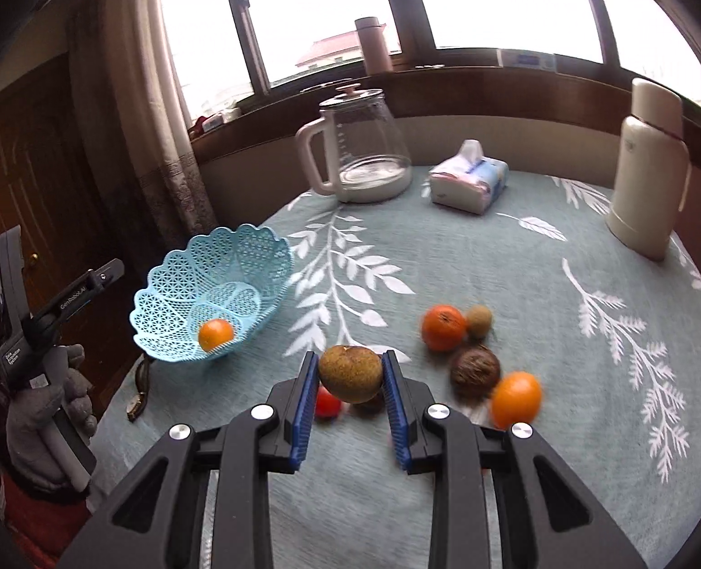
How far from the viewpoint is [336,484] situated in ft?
0.522

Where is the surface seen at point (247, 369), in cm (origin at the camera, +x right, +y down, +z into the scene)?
(-10.3, 8.5, 25.7)

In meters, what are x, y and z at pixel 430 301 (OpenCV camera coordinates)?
(0.081, 0.017, 0.273)

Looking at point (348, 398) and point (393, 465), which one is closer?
point (348, 398)

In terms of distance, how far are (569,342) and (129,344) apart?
6.834 feet

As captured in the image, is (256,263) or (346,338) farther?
(256,263)

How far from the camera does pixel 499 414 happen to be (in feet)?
0.501

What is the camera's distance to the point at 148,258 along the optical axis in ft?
4.076

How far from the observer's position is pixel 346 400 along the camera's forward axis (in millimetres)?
109

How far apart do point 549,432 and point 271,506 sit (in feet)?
0.697

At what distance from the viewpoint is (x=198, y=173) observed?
86.9cm

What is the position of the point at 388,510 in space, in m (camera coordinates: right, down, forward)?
(0.025, 0.149, 0.137)

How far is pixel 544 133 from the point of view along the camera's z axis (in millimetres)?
424

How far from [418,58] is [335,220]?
21.51 inches

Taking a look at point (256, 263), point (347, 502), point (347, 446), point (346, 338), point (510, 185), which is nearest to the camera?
point (347, 502)

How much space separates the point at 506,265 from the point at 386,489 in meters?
0.255

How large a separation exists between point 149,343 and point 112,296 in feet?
5.289

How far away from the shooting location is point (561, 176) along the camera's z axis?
45.4 centimetres

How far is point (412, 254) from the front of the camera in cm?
32.8

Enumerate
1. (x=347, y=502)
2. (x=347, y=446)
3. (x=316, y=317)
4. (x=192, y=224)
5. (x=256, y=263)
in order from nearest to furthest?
(x=347, y=502), (x=347, y=446), (x=316, y=317), (x=256, y=263), (x=192, y=224)

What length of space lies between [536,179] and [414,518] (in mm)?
538

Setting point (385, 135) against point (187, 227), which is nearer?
point (385, 135)

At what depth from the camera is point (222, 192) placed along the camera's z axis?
971mm
